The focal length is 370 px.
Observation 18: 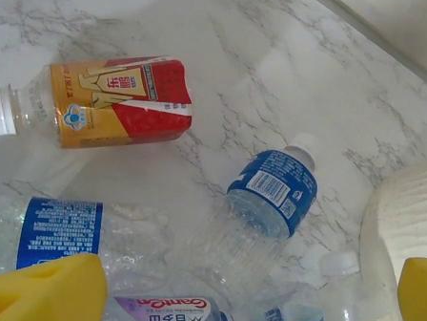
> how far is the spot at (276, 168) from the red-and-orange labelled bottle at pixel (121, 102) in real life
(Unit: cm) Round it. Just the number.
12
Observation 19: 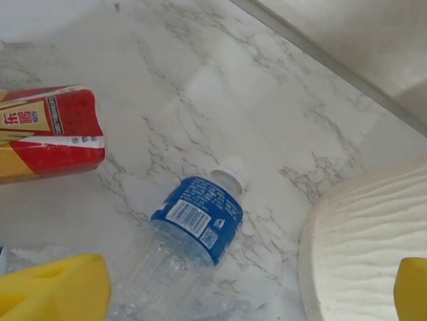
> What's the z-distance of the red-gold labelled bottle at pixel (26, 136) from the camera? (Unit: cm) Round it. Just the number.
24
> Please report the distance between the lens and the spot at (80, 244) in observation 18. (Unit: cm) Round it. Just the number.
22
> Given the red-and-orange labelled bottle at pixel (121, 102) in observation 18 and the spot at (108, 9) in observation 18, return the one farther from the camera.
spot at (108, 9) in observation 18
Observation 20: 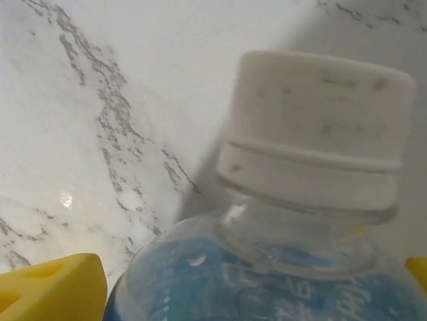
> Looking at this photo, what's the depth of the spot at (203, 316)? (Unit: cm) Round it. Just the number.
6
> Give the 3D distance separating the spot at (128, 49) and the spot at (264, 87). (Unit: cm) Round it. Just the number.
4
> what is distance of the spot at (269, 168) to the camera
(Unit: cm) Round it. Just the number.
9
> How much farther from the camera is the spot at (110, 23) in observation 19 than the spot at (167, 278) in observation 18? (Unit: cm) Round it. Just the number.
10
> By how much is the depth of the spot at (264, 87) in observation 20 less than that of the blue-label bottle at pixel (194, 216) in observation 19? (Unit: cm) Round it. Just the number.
19
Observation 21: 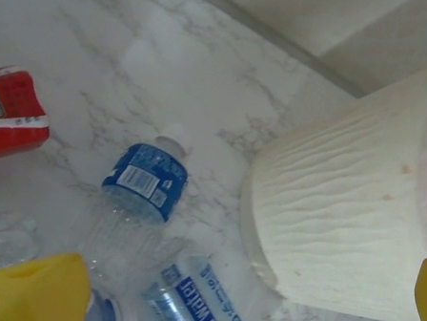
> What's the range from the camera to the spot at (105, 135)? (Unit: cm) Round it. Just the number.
36
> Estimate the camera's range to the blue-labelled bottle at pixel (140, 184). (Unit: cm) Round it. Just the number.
31
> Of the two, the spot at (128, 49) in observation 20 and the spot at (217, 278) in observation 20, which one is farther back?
spot at (128, 49) in observation 20
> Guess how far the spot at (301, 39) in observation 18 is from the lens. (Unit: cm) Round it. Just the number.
41
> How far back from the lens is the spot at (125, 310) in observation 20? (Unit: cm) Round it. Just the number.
7
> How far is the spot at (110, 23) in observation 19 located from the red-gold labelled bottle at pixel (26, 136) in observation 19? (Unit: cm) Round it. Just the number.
16
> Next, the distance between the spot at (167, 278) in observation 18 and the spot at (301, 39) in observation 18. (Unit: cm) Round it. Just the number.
30
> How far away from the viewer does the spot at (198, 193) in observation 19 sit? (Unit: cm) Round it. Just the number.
29
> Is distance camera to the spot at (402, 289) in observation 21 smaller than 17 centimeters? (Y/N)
N
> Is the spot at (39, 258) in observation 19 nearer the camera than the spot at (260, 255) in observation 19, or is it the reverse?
spot at (39, 258) in observation 19
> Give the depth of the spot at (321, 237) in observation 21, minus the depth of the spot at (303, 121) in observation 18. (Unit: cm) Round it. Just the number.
-6
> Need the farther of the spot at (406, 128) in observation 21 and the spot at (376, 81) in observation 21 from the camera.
spot at (376, 81) in observation 21
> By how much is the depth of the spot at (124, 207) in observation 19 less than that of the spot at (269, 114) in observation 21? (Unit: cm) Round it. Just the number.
18
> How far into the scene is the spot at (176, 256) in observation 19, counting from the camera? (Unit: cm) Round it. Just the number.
32
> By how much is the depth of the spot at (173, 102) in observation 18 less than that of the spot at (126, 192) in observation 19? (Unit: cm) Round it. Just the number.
5
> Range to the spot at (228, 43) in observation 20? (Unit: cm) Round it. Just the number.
9
